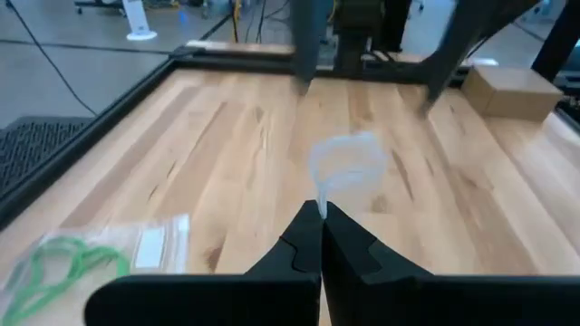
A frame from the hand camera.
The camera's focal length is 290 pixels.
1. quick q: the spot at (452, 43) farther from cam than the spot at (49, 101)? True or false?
False.
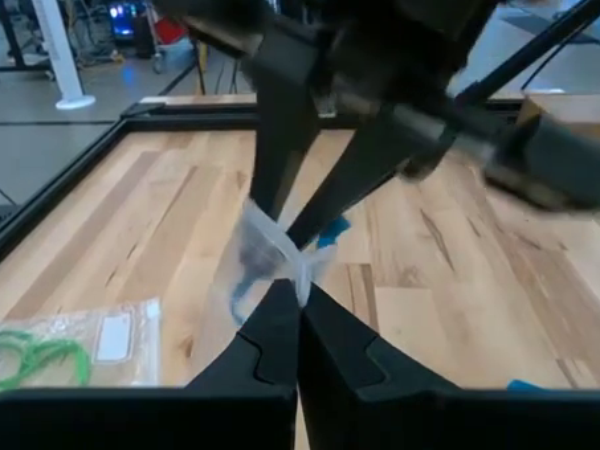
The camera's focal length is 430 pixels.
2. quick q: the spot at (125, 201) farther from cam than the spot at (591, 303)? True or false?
True.
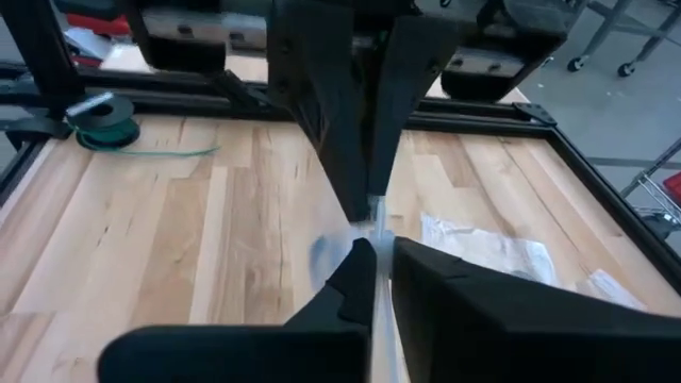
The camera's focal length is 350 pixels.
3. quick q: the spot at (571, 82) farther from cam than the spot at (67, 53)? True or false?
True.
